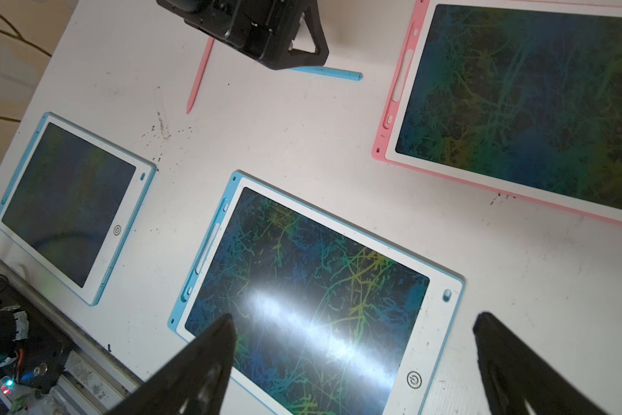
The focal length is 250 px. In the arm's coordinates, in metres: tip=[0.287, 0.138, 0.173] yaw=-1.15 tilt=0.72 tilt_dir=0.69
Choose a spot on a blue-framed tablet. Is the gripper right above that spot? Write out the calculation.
Blue-framed tablet: pixel (342, 308)
Spot straight below the gripper: (388, 281)
Error right in the picture ≈ -0.048 m
Error up in the picture ≈ -0.026 m
Picture right, in the arm's axes = (cos(yaw), sin(yaw)) = (cos(-1.15), sin(-1.15)) = (0.408, -0.913)
Picture up, in the arm's axes = (-sin(yaw), cos(yaw)) = (0.913, 0.408)
Move = error right · picture right + error up · picture up = -0.048 · (0.408, -0.913) + (-0.026) · (0.913, 0.408) = (-0.043, 0.033) m
New position = tip + move = (0.287, 0.138) + (-0.043, 0.033) = (0.244, 0.171) m
Length of the move = √((-0.043)² + 0.033²) = 0.054 m
Lined up (within 0.02 m)? 0.054 ≥ 0.02, so no
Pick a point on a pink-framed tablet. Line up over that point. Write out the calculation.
Pink-framed tablet: pixel (546, 102)
Spot straight below the gripper: (388, 281)
Error right in the picture ≈ 0.156 m
Error up in the picture ≈ 0.157 m
Picture right, in the arm's axes = (cos(yaw), sin(yaw)) = (cos(-1.15), sin(-1.15)) = (0.408, -0.913)
Picture up, in the arm's axes = (-sin(yaw), cos(yaw)) = (0.913, 0.408)
Move = error right · picture right + error up · picture up = 0.156 · (0.408, -0.913) + 0.157 · (0.913, 0.408) = (0.207, -0.078) m
New position = tip + move = (0.287, 0.138) + (0.207, -0.078) = (0.494, 0.060) m
Length of the move = √(0.207² + (-0.078)²) = 0.221 m
Lined up to begin with (within 0.02 m)? 0.221 ≥ 0.02, so no
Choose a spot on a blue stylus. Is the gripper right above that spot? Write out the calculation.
Blue stylus: pixel (354, 77)
Spot straight below the gripper: (388, 281)
Error right in the picture ≈ -0.032 m
Error up in the picture ≈ 0.214 m
Picture right, in the arm's axes = (cos(yaw), sin(yaw)) = (cos(-1.15), sin(-1.15)) = (0.408, -0.913)
Picture up, in the arm's axes = (-sin(yaw), cos(yaw)) = (0.913, 0.408)
Move = error right · picture right + error up · picture up = -0.032 · (0.408, -0.913) + 0.214 · (0.913, 0.408) = (0.182, 0.117) m
New position = tip + move = (0.287, 0.138) + (0.182, 0.117) = (0.469, 0.255) m
Length of the move = √(0.182² + 0.117²) = 0.216 m
Lined up (within 0.02 m)? 0.216 ≥ 0.02, so no
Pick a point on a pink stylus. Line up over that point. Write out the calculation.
Pink stylus: pixel (198, 80)
Spot straight below the gripper: (388, 281)
Error right in the picture ≈ -0.261 m
Error up in the picture ≈ 0.247 m
Picture right, in the arm's axes = (cos(yaw), sin(yaw)) = (cos(-1.15), sin(-1.15)) = (0.408, -0.913)
Picture up, in the arm's axes = (-sin(yaw), cos(yaw)) = (0.913, 0.408)
Move = error right · picture right + error up · picture up = -0.261 · (0.408, -0.913) + 0.247 · (0.913, 0.408) = (0.119, 0.339) m
New position = tip + move = (0.287, 0.138) + (0.119, 0.339) = (0.406, 0.477) m
Length of the move = √(0.119² + 0.339²) = 0.359 m
Lined up to begin with (within 0.02 m)? 0.359 ≥ 0.02, so no
